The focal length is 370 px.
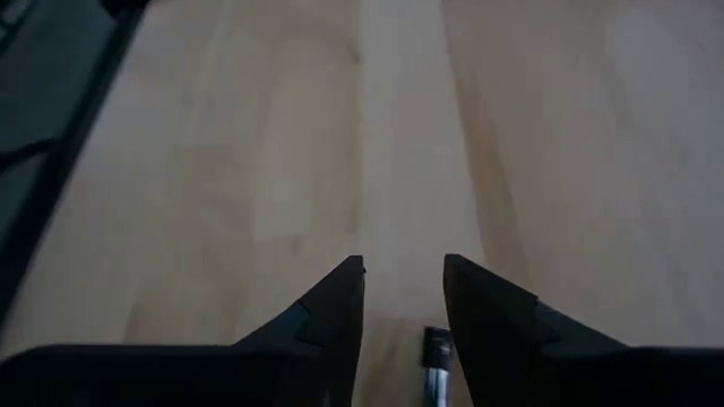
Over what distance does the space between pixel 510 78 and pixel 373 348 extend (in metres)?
0.137

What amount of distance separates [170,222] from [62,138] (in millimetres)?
98

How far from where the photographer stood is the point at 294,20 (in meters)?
0.221

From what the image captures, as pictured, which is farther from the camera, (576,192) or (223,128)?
(223,128)

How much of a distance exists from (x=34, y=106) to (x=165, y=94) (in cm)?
8.5

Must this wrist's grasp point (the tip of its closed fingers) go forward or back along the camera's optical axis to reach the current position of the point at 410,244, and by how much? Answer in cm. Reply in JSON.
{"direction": "forward", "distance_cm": 3.1}

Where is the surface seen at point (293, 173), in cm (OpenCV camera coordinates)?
(-3.2, -1.5, 16.5)

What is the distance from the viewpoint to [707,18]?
0.573 feet

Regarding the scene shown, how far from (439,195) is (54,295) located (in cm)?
16.5

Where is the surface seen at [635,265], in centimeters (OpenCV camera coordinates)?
(9.2, 2.0, 12.5)

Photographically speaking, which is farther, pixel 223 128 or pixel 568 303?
pixel 223 128

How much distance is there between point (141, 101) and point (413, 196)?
16.5 centimetres

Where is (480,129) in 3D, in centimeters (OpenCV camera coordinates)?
(5.1, -3.4, 16.2)

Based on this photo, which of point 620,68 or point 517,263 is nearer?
point 517,263

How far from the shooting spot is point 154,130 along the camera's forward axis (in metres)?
0.192

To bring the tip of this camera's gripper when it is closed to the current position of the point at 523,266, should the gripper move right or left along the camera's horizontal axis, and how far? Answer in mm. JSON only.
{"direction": "right", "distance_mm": 45}

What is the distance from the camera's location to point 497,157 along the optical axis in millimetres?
154

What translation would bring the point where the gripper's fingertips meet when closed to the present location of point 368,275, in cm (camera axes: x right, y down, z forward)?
(-0.9, 0.7, 2.7)

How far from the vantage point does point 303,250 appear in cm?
14.5

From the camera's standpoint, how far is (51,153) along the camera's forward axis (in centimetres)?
19.4

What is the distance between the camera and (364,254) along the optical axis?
5.54 inches

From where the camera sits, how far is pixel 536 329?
6.3 cm

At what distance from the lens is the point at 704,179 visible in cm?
13.6

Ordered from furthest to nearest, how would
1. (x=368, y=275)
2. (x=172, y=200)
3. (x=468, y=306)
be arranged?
(x=172, y=200)
(x=368, y=275)
(x=468, y=306)

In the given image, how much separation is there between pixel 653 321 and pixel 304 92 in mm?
172

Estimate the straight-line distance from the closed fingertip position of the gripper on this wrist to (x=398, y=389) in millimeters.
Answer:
40

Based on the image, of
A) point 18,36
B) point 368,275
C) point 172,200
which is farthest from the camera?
point 18,36
